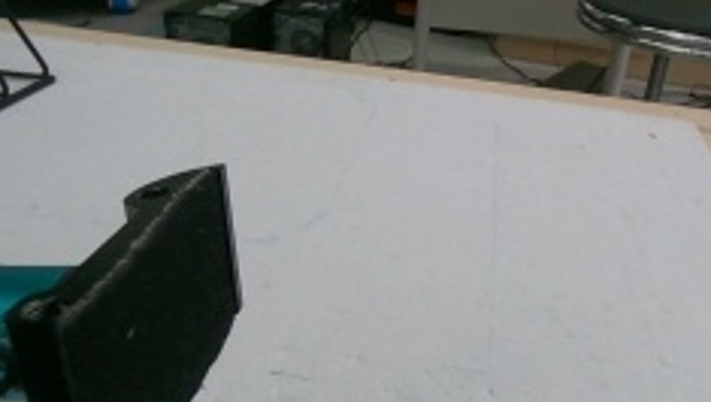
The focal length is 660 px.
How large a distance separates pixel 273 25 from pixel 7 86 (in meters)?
1.434

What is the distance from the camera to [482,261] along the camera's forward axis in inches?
10.19

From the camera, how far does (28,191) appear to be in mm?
293

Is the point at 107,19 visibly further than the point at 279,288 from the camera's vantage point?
Yes

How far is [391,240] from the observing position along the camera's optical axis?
0.270 metres

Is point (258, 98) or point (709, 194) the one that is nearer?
point (709, 194)

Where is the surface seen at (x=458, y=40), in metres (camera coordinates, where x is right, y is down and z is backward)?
(0.446, -0.690, -2.770)

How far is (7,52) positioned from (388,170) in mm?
271

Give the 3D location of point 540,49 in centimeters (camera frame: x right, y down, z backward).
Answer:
(74.2, -60.7, -254.4)

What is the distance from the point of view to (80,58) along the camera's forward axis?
433 mm

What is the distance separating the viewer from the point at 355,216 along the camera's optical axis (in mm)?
285

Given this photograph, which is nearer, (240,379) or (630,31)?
(240,379)

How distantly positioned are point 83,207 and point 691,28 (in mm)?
935

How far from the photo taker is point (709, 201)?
12.10 inches

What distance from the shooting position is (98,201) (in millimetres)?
288

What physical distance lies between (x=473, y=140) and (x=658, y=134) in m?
0.119

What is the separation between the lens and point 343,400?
0.197 m

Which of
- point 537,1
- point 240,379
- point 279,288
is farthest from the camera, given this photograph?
point 537,1

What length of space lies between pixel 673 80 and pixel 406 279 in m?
2.502

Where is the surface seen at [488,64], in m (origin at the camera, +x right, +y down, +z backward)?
(0.520, -0.529, -2.491)

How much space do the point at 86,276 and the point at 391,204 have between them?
9.01 inches

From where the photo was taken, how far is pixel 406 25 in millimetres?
2877

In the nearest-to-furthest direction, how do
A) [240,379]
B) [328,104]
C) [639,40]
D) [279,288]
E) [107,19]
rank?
[240,379] → [279,288] → [328,104] → [639,40] → [107,19]
